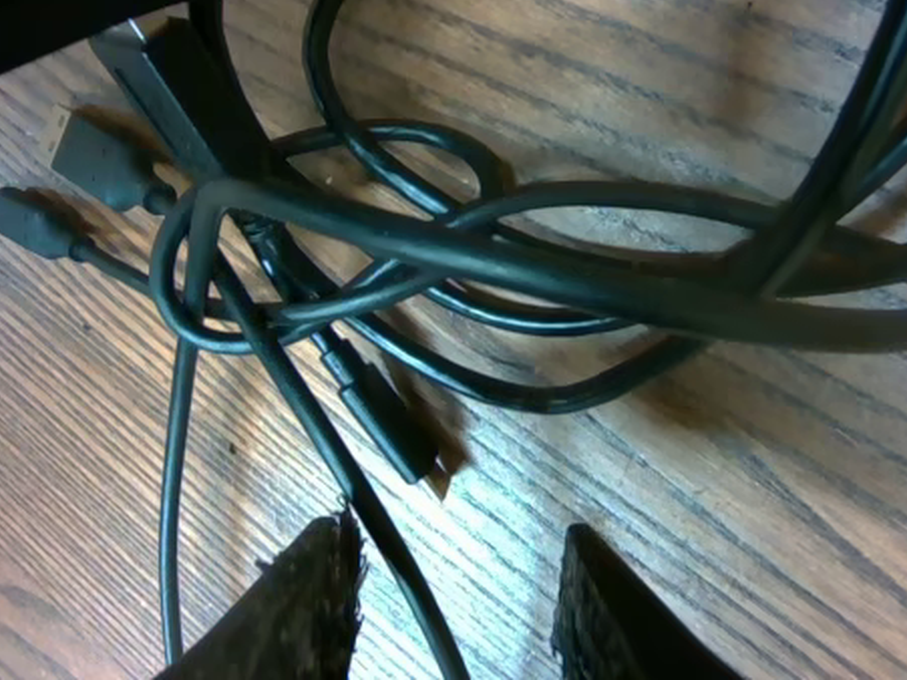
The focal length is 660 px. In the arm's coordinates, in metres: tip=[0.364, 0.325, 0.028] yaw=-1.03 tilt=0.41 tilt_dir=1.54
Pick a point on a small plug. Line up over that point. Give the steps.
Small plug: at (35, 220)
Going straight down, the gripper lands at: (524, 463)
Gap right in the image ≈ -0.122 m
Gap up in the image ≈ 0.043 m
Image right, in the arm's axes = (cos(yaw), sin(yaw)) = (cos(-1.03), sin(-1.03)) = (0.515, -0.857)
Image up, in the arm's axes = (-sin(yaw), cos(yaw)) = (0.857, 0.515)
Move = gap right × image right + gap up × image up = -0.122 × (0.515, -0.857) + 0.043 × (0.857, 0.515) = (-0.026, 0.127) m
New position = tip + move = (0.364, 0.325) + (-0.026, 0.127) = (0.338, 0.452) m
Distance to move = √((-0.026)² + 0.127²) = 0.130 m
Lined up before the move (within 0.02 m)? 0.130 ≥ 0.02, so no
